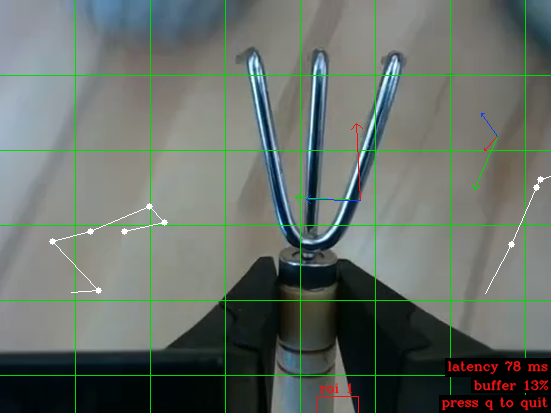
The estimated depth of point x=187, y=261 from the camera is 16.9 cm.
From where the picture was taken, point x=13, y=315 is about 16.3 cm away.
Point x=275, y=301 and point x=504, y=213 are 14.4 cm apart.
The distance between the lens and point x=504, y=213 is 17.6 cm.
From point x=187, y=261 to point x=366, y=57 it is 13.3 cm.
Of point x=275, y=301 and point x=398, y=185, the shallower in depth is point x=275, y=301.
